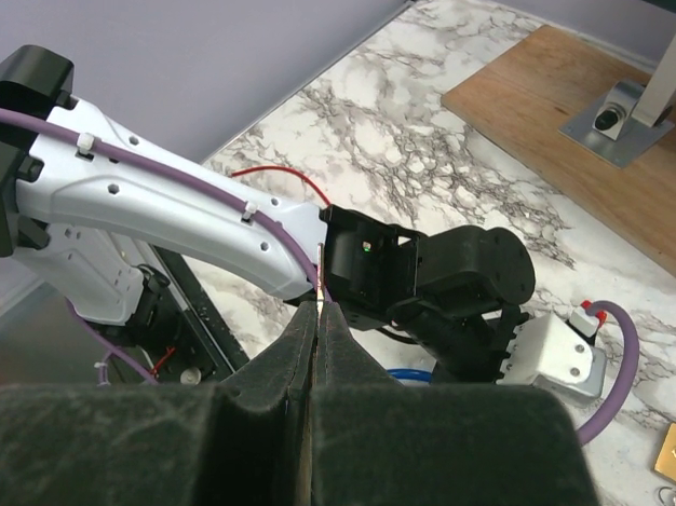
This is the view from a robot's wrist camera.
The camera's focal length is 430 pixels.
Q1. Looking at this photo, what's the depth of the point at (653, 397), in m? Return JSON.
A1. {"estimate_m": 0.426}

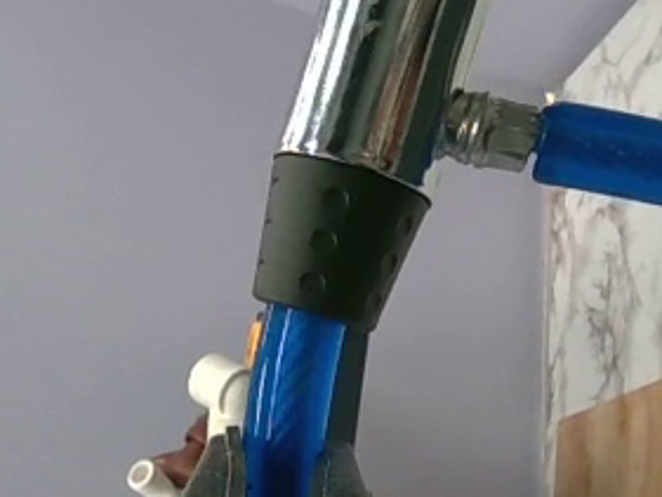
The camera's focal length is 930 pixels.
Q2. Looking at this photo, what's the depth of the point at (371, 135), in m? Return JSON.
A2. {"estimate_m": 0.131}

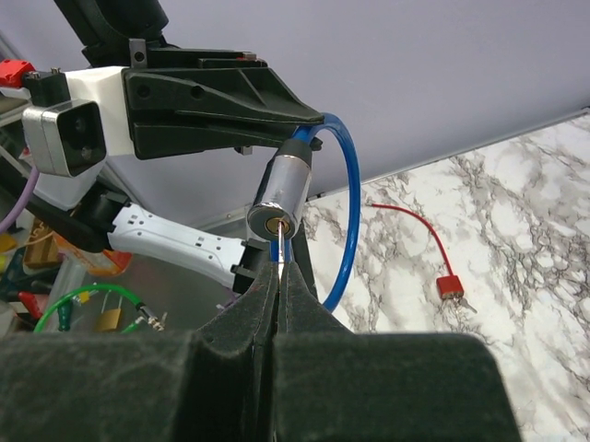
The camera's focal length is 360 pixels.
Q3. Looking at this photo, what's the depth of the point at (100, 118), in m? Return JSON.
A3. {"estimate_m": 0.238}

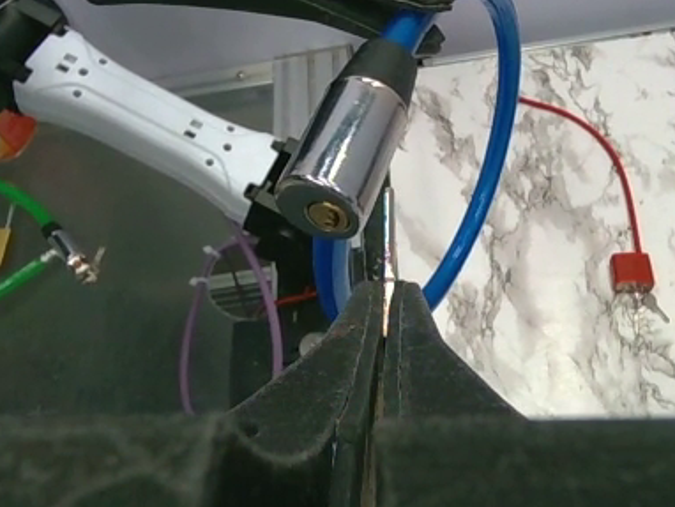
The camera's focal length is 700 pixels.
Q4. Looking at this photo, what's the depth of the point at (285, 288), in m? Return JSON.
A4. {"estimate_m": 0.654}

